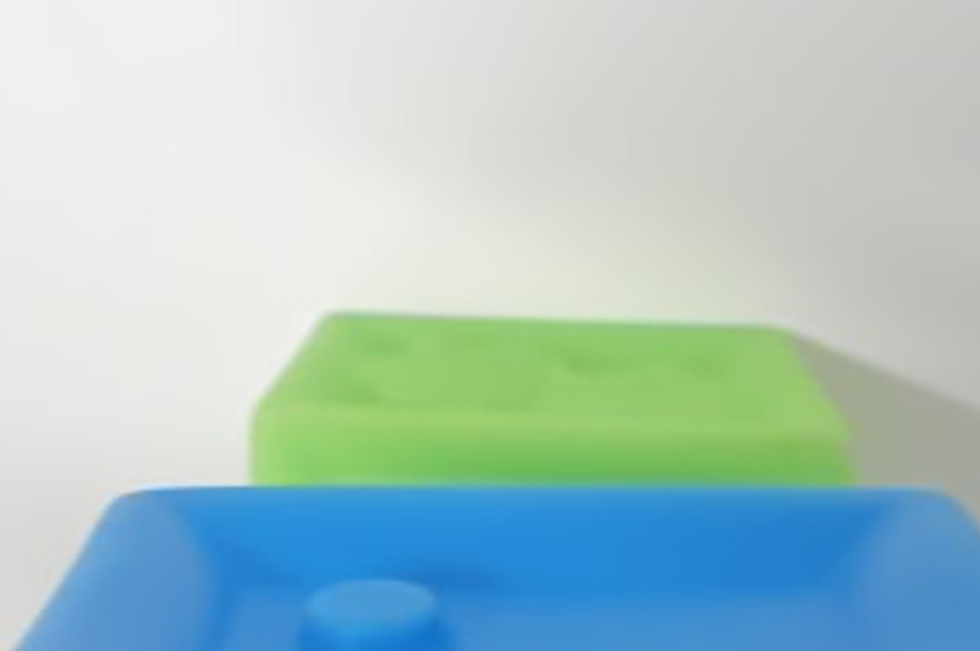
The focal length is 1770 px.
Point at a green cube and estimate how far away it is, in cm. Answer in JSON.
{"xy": [393, 397], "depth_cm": 16.3}
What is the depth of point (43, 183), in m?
0.200
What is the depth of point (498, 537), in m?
0.105
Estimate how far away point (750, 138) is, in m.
0.198
